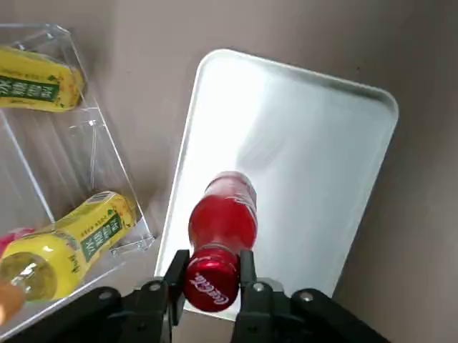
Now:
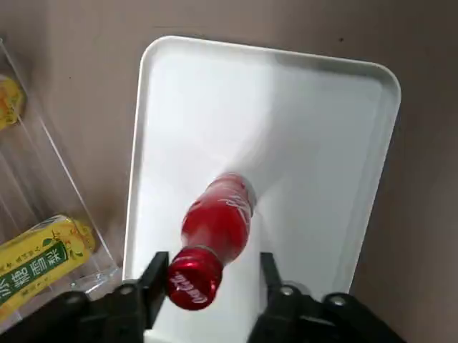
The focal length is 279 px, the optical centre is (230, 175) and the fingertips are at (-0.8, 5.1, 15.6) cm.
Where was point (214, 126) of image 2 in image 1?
[247, 127]
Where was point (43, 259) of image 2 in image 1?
[109, 226]
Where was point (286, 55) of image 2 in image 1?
[307, 74]
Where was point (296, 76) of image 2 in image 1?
[315, 92]
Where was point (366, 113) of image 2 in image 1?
[369, 128]
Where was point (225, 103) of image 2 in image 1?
[258, 108]
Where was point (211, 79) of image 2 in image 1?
[250, 88]
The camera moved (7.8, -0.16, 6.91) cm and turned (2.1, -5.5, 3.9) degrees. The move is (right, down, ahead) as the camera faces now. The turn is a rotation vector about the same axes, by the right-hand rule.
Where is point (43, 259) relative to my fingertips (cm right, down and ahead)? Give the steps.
Same point in image 1: (109, 226)
Lens distortion: small
Corrected for the turn = (109, 226) rotated by (-2.1, 5.5, -3.9) degrees = (143, 242)
Parallax in x = 143 - 43 = 100 px
Pixels from centre = 143 - 230 = -87 px
Depth = (focal length · move right - pixels from centre · move ahead) / parallax = (279 · 7.8 - (-87) · 6.91) / 100 = (2176.2 - (-601.17)) / 100 = 2777.37 / 100 = 27.8 cm
Right of the camera ≈ -18.9 cm
Down from the camera ≈ 8.5 cm
From the fingertips = (right, down, depth) - fingertips = (-18.9, 8.5, 27.8) - (-0.8, 5.1, 15.6) = (-18.1, 3.4, 12.2) cm
Is that point where the fingertips would close? no
